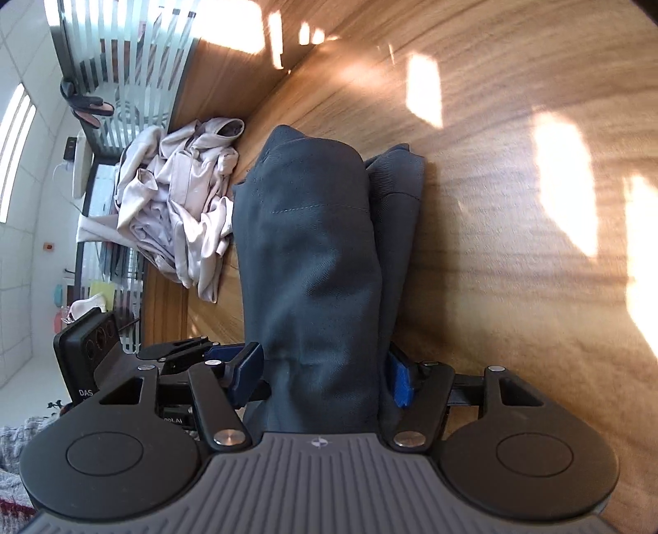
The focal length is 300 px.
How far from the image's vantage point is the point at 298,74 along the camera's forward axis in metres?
0.293

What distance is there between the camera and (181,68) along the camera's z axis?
32.9 cm

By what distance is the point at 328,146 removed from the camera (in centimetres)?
11.8

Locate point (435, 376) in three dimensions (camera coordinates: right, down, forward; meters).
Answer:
(0.035, 0.031, 0.082)

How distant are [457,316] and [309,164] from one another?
93 mm

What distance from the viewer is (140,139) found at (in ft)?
1.554

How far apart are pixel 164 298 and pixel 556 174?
82.2 cm

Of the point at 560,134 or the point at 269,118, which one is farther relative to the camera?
the point at 269,118

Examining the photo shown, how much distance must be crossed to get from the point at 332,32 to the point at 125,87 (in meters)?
0.362

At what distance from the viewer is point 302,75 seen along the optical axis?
0.925ft

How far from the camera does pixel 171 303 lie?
2.423 ft

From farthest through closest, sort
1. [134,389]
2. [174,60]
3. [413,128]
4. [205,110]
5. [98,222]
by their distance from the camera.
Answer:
[98,222], [205,110], [174,60], [413,128], [134,389]

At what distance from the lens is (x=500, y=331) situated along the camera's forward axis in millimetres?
107

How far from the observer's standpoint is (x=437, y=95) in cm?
13.3

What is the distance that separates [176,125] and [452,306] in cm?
55.8

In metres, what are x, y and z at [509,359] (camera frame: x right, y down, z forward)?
(0.078, 0.036, 0.103)

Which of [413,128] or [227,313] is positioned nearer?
[413,128]

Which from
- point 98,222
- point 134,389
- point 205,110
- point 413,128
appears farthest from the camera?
point 98,222

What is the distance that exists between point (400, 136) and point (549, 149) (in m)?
0.090

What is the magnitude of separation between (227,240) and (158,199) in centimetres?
21.3

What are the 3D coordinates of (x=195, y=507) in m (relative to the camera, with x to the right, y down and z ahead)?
(-0.020, 0.038, 0.035)

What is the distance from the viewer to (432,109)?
0.136 meters

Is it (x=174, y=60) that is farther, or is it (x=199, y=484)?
(x=174, y=60)
